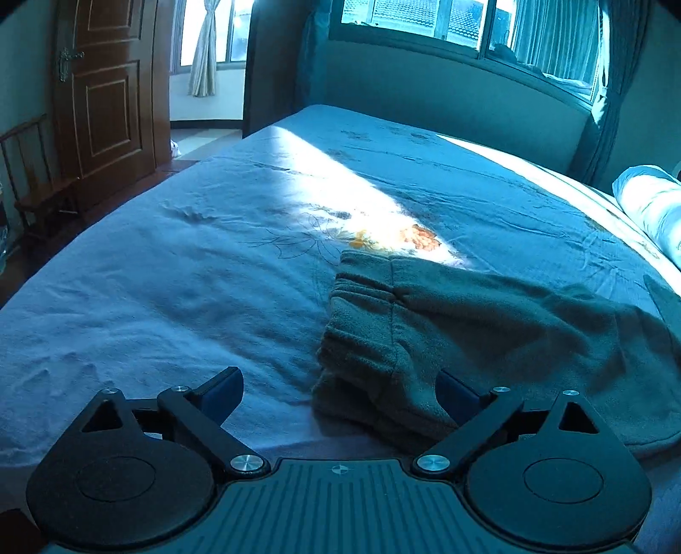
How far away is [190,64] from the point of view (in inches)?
101.10

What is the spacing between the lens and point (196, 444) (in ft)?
0.224

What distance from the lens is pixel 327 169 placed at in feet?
1.766

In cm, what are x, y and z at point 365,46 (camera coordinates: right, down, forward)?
(13.0, -129.3, 127.1)

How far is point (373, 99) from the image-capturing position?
143.1 centimetres

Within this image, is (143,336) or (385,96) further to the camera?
(385,96)

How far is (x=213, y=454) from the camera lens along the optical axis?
6.3 centimetres

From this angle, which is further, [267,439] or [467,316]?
[467,316]

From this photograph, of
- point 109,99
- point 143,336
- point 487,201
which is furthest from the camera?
point 109,99

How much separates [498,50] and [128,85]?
2.365 metres

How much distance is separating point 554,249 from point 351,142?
540 millimetres

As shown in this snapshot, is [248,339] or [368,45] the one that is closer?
[248,339]

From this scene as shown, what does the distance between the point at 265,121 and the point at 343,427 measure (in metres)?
1.801

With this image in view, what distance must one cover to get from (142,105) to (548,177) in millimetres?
2267

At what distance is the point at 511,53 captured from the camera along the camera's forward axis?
4.716 feet

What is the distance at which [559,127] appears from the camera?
1337mm

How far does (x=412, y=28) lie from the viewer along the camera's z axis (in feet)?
4.407

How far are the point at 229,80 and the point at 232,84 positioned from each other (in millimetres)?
61

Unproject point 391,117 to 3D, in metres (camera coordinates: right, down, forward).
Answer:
(0.267, -0.942, 1.477)

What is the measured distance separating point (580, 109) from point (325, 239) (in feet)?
6.520

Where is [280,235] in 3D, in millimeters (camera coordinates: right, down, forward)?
(-69, -69, 355)

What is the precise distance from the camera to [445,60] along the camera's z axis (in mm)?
1266

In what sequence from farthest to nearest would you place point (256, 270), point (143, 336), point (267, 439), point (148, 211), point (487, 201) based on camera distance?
point (487, 201)
point (148, 211)
point (256, 270)
point (143, 336)
point (267, 439)
